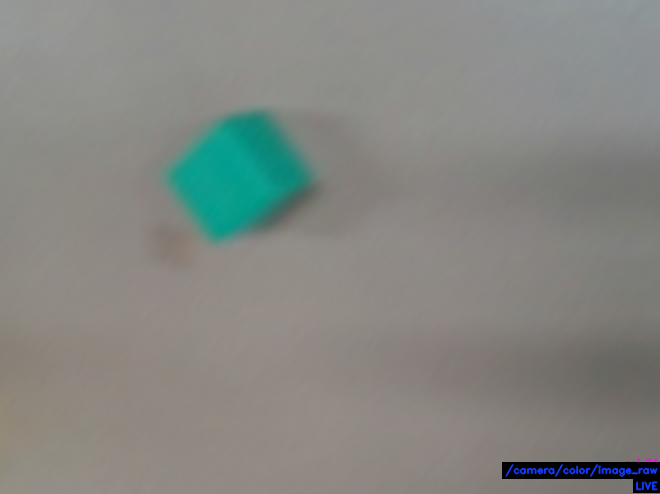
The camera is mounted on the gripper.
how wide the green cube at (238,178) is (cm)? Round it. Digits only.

7

